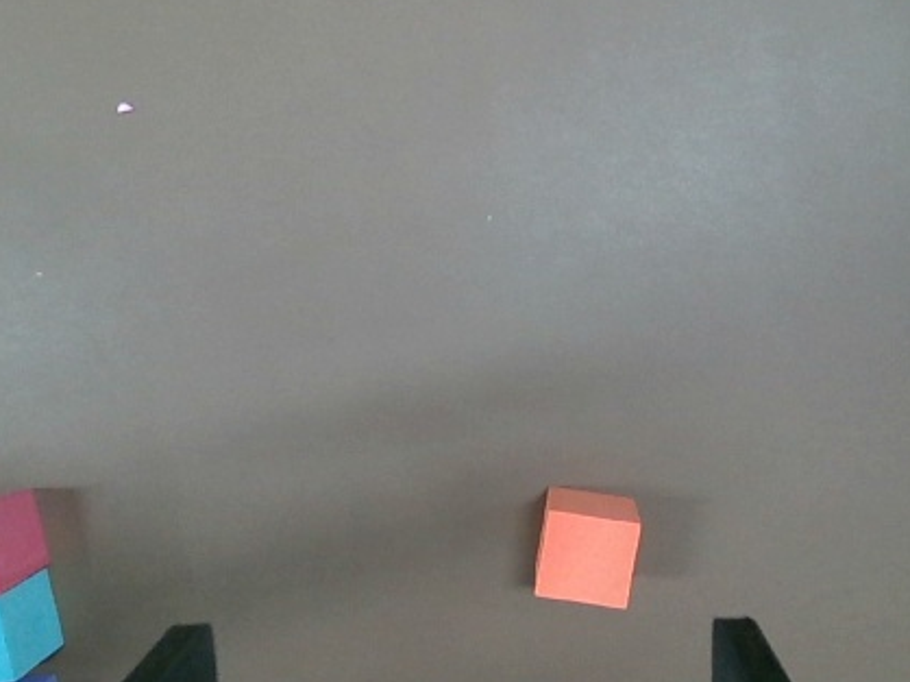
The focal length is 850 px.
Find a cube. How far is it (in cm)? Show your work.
Pixel: (588, 547)
Endpoints: (580, 603), (596, 493)
Span in the image = √((596 − 580)² + (603 − 493)²) = 111 px
Physical span ≈ 7.4 cm
Distance from the camera = focal length × physical span / span in the image = 850 × 7.4 / 111 = 56.7 cm
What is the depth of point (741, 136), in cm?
58.2
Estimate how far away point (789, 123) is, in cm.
58.0
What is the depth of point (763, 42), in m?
0.58
